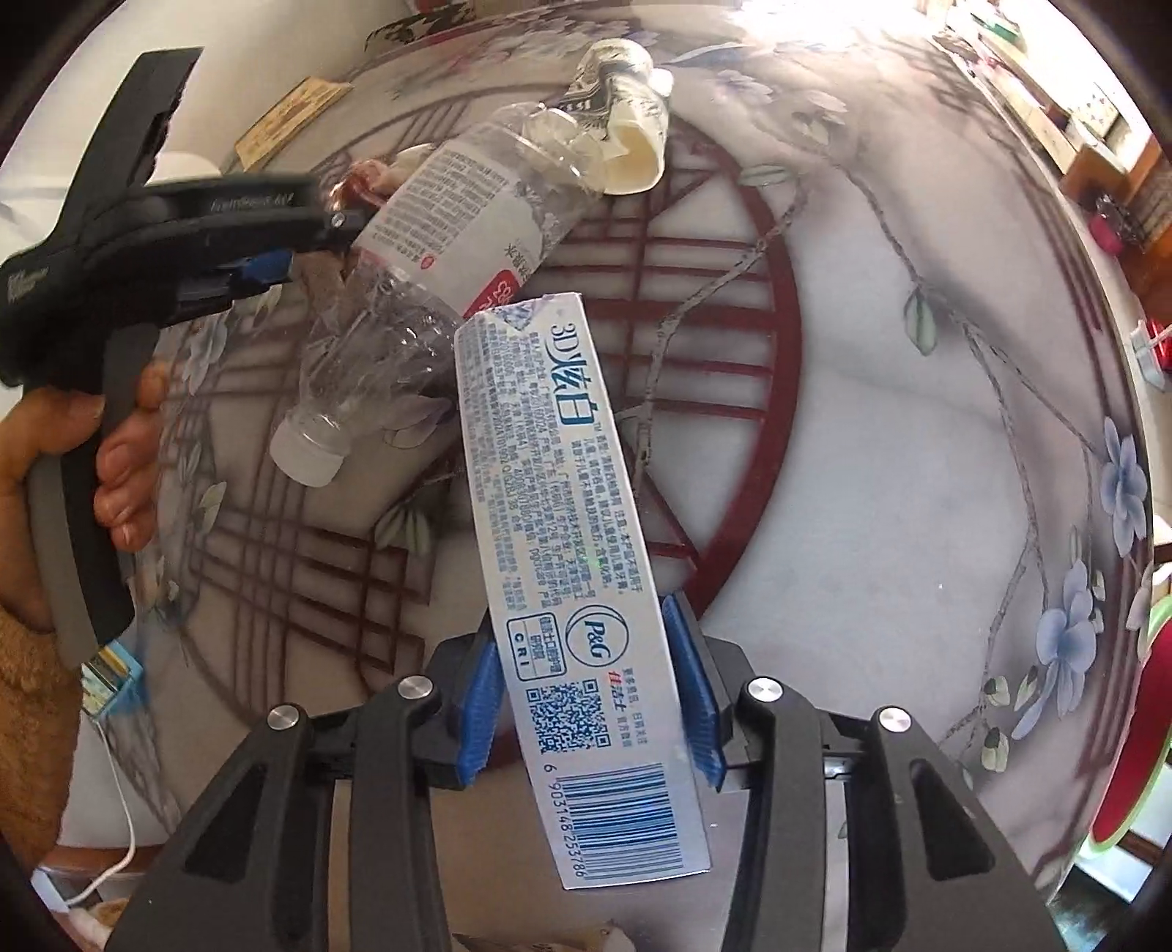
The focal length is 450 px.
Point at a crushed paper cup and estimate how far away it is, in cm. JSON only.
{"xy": [623, 110], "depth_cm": 12.9}
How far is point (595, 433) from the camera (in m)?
0.098
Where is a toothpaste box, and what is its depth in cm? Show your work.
Position in the image: (565, 557)
Endpoints: (491, 616), (653, 578)
Span in pixels = √((653 − 491)² + (616 − 578)²) = 166 px
True span ≈ 3.5 cm
Distance from the camera = focal length × true span / span in pixels = 450 × 3.5 / 166 = 9.5 cm
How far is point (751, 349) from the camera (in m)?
0.143
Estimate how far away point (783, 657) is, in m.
0.123
